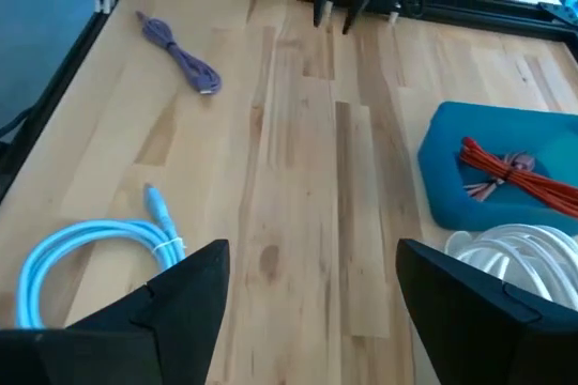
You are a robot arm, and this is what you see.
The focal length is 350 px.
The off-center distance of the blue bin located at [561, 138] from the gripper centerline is 30.6 cm to the right.
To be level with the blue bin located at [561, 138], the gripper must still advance 29.8 cm.
